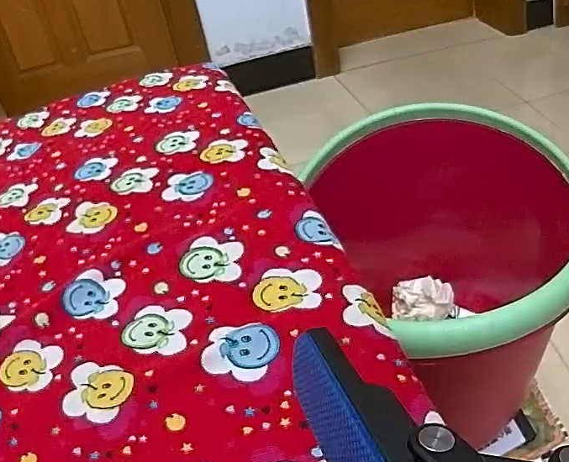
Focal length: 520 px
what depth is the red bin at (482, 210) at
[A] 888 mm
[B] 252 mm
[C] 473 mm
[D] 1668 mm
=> [C] 473 mm
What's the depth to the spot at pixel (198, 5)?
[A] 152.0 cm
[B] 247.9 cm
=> [A] 152.0 cm
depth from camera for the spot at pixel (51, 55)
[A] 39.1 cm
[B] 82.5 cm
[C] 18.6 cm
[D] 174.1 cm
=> [D] 174.1 cm
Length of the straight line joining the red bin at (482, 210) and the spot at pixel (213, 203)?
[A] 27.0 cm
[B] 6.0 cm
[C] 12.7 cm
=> [A] 27.0 cm
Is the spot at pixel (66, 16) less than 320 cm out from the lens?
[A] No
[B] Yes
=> [B] Yes
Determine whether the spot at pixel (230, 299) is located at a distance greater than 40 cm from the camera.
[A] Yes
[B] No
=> [B] No
